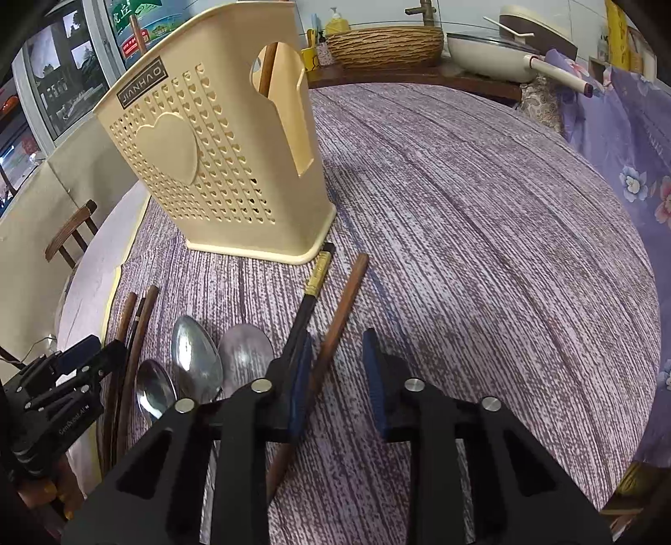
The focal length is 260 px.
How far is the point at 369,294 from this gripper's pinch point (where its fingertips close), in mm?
34

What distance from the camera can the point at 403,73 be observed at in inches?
20.16

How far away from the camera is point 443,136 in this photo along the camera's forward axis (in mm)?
252

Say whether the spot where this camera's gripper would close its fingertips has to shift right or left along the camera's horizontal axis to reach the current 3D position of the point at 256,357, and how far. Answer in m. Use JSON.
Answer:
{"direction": "left", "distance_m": 0.041}

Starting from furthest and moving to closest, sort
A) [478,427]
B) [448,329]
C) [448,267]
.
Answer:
[448,267] > [448,329] > [478,427]

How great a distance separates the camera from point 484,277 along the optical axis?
5.40 inches

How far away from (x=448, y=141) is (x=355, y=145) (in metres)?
0.106

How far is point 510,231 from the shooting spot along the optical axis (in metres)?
0.153

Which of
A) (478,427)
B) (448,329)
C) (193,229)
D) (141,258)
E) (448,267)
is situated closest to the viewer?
(478,427)

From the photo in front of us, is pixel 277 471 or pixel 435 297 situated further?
pixel 435 297

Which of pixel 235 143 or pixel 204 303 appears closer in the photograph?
pixel 235 143

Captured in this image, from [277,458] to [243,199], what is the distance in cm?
13.8

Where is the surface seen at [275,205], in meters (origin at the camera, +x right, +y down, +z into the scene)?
(-0.033, -0.035, 0.134)

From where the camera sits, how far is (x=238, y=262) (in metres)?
0.183

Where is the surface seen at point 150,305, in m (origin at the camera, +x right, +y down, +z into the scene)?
(-0.153, 0.029, 0.171)

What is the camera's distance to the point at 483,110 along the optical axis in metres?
0.297

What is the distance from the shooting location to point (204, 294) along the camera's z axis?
170mm

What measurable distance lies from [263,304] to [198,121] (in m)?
0.112

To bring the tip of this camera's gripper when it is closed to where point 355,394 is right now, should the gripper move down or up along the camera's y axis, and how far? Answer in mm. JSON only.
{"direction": "down", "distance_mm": 23}

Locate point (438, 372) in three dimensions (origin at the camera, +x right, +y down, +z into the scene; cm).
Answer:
(5.0, 4.9, 11.2)

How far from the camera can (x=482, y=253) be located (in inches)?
5.80

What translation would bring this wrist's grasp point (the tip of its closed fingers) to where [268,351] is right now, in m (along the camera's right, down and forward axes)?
(-0.035, 0.004, -0.008)

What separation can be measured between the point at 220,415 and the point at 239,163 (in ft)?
0.358

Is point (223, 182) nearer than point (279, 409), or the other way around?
point (279, 409)

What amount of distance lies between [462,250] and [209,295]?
0.175 m

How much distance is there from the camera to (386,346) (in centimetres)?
12.5

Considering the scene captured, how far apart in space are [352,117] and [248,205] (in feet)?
0.884
